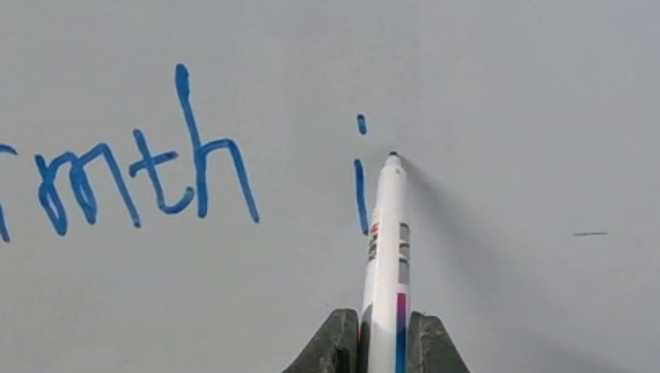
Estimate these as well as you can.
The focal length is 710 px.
point column 67, row 271 camera depth: 0.231 m
point column 211, row 35 camera depth: 0.206 m
point column 52, row 280 camera depth: 0.233 m
point column 70, row 145 camera depth: 0.218 m
